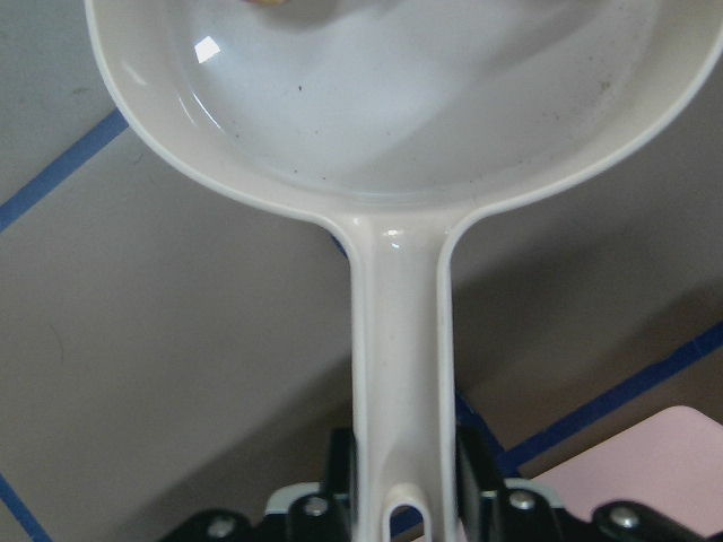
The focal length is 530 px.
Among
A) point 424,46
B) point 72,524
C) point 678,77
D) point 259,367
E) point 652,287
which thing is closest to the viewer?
point 678,77

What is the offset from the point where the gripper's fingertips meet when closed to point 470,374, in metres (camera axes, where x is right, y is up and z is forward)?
(0.038, 0.009, 0.085)

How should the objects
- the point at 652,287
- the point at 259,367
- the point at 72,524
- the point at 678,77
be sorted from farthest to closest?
the point at 72,524
the point at 259,367
the point at 652,287
the point at 678,77

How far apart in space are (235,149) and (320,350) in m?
0.103

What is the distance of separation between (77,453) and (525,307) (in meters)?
0.243

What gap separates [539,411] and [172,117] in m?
0.200

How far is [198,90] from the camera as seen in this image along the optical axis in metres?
0.204

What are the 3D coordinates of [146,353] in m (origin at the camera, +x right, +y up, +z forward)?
(-0.110, -0.042, 0.265)

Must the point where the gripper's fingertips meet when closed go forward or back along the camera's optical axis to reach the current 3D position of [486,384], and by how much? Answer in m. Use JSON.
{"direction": "forward", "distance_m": 0.085}

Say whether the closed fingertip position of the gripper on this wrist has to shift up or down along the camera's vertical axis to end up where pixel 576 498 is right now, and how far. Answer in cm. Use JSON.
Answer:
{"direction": "down", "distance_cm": 4.8}

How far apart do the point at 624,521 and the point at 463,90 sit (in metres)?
0.155

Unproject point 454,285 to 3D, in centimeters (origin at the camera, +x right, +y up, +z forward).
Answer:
(4.2, -0.6, 24.1)

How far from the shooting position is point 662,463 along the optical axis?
0.235 m

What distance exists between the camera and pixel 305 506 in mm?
112

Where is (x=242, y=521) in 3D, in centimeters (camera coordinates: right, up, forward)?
(-2.5, -5.1, 10.7)

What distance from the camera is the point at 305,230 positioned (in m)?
0.245

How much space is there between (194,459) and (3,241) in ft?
0.483

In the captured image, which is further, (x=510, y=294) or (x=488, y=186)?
(x=510, y=294)

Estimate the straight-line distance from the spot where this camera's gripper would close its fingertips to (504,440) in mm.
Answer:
106

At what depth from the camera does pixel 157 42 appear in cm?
19.5

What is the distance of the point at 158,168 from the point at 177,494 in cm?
16.7

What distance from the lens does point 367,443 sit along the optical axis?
14.7cm

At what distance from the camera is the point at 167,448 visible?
0.890ft

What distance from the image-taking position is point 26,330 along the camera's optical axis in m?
0.271

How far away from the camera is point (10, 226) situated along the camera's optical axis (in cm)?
26.4

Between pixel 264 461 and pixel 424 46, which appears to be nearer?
pixel 424 46
